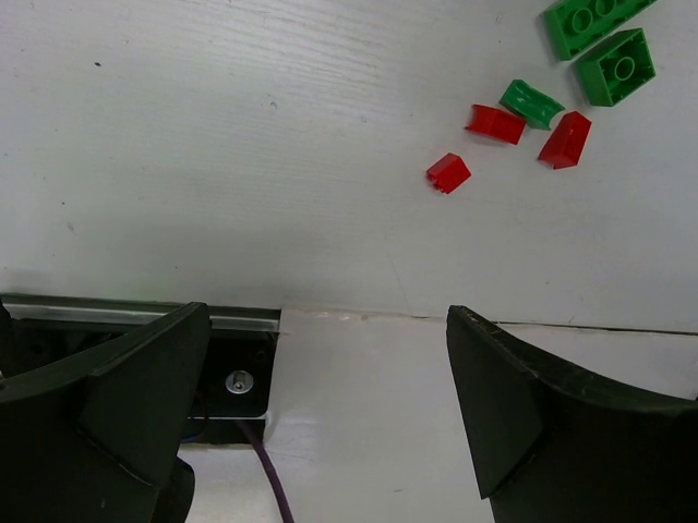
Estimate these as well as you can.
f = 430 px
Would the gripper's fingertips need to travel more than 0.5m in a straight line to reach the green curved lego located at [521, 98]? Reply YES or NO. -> NO
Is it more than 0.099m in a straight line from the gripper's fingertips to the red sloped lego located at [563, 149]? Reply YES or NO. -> YES
